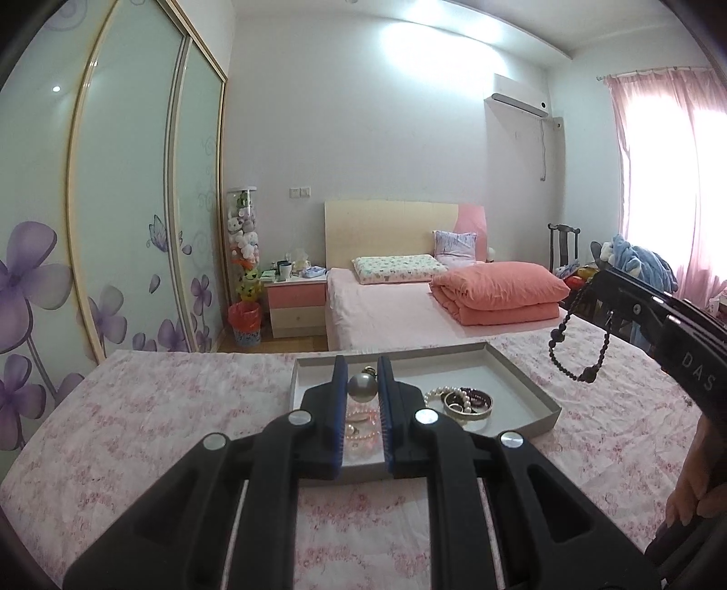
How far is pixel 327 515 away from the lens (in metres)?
0.195

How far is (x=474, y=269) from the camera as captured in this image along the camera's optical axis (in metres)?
1.443

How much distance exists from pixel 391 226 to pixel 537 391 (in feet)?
6.815

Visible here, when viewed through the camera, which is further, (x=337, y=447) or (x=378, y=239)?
(x=378, y=239)

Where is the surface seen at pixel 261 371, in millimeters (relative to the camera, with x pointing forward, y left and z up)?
(426, 166, -124)

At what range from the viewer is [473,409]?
0.329m

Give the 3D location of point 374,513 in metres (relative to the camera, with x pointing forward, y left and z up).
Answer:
(0.199, -0.011, -0.199)

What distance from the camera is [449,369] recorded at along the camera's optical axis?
42.9 centimetres

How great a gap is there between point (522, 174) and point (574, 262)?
3.483 ft

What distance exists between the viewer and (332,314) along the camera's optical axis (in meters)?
1.607

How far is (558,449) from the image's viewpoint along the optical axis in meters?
0.237

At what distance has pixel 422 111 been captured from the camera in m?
2.063

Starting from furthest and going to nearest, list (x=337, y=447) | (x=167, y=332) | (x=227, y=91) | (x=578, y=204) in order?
(x=578, y=204), (x=227, y=91), (x=167, y=332), (x=337, y=447)

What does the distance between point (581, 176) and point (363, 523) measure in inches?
130.78

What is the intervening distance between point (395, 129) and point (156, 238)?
6.565 feet

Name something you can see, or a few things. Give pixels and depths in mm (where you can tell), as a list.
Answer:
- large grey pearl pendant [361, 385]: 120 mm
- folded coral quilt [500, 291]: 1243 mm
- pink floral bedspread [159, 409]: 301 mm
- dark bead bracelet [577, 344]
- grey tray [541, 400]: 302 mm
- pink bead bracelet [361, 428]

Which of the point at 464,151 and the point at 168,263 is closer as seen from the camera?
the point at 168,263

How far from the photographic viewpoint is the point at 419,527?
180mm
